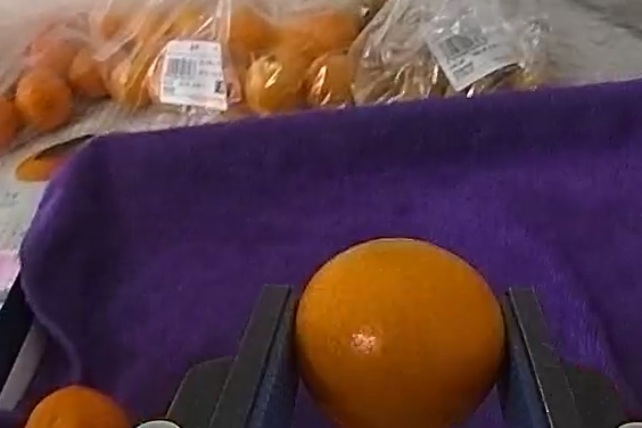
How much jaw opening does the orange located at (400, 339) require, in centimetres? 3.2 centimetres or so.
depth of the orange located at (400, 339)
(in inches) Somewhere near 3.8 inches.
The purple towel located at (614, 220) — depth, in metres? About 0.273 metres.
